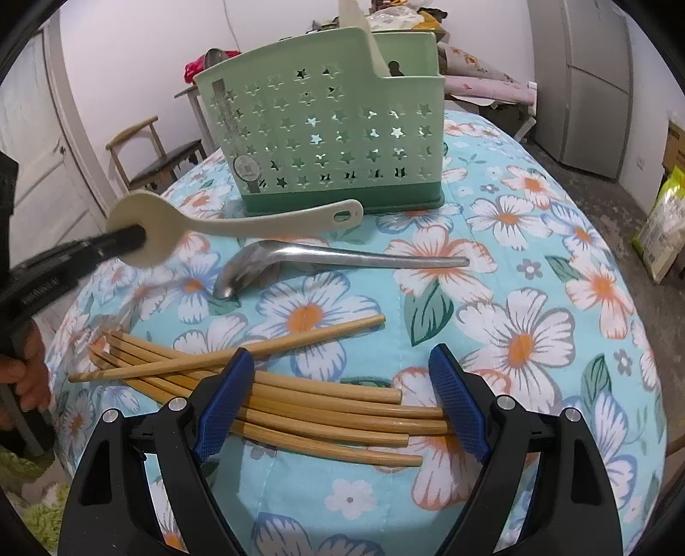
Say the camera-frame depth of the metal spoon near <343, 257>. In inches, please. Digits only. 6.2
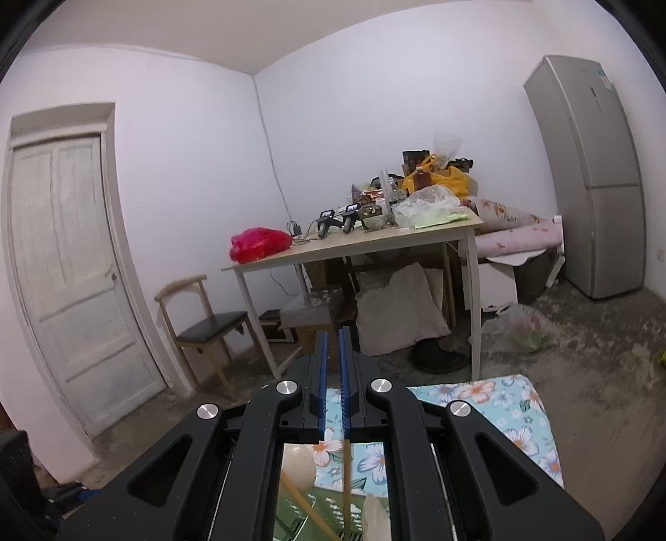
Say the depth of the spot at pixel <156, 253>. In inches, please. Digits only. 53.1
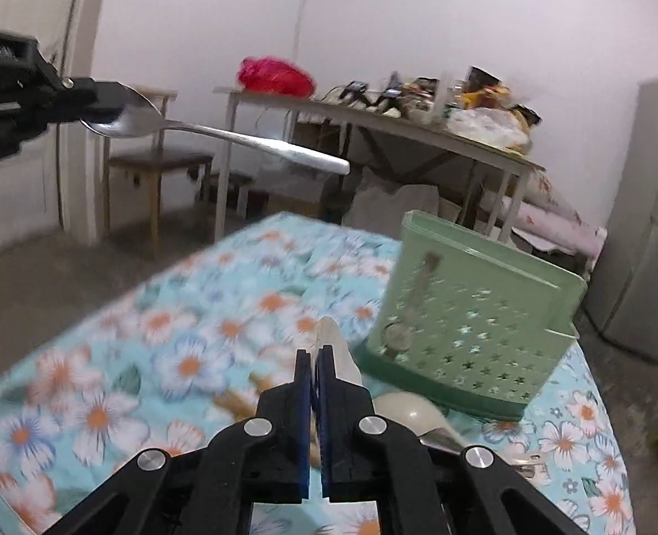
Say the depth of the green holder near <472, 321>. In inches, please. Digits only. 9.9
